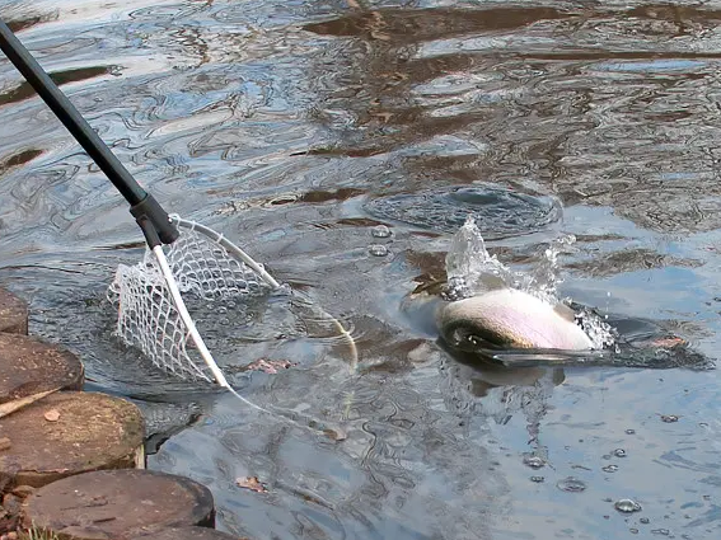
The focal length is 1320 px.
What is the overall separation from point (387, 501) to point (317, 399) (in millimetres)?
722

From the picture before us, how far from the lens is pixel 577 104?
7.42 meters

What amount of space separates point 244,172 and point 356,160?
58cm

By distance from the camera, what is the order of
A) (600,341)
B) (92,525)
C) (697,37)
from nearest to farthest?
1. (92,525)
2. (600,341)
3. (697,37)

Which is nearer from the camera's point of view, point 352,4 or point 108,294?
point 108,294

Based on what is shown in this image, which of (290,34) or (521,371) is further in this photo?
(290,34)

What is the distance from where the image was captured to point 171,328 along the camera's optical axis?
5331 millimetres

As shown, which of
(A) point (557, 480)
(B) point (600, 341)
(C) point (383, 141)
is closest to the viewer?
(A) point (557, 480)

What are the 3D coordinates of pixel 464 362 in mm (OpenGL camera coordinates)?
(385, -343, -4888)

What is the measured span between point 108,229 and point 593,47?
367cm

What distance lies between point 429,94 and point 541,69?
0.79 meters

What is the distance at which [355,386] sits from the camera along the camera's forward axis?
4729 millimetres

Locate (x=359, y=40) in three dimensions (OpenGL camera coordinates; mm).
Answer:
(-9, 1513, -8702)

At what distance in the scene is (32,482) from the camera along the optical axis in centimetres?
339

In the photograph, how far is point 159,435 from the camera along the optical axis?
4390 mm

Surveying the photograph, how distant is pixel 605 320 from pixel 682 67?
11.1 ft

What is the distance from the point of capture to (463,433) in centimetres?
441

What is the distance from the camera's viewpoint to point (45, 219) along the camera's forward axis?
6244mm

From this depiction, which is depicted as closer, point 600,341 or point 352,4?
point 600,341

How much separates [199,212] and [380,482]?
247 centimetres

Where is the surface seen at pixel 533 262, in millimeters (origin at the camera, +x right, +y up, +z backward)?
(737, 32, -5653)

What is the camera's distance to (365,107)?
7540mm

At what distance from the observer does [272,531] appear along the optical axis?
3.87 m
